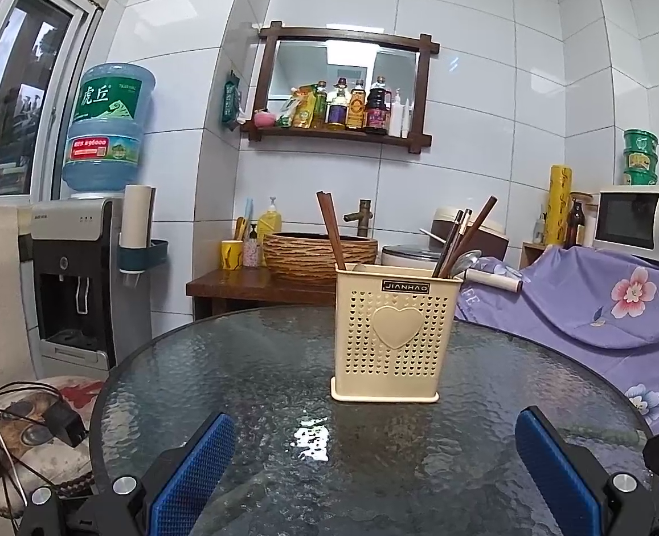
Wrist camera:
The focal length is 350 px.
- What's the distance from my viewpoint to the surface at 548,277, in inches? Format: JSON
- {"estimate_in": 42.6}
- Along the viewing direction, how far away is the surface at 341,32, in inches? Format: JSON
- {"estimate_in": 50.3}
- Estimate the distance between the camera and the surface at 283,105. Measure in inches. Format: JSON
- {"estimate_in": 52.2}
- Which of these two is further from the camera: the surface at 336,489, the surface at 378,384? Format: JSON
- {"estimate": "surface at 378,384"}
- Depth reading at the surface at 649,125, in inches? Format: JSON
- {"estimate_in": 36.8}
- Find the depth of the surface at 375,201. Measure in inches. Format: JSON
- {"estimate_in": 56.2}
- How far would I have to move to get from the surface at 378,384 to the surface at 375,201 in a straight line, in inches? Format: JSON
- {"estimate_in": 44.2}
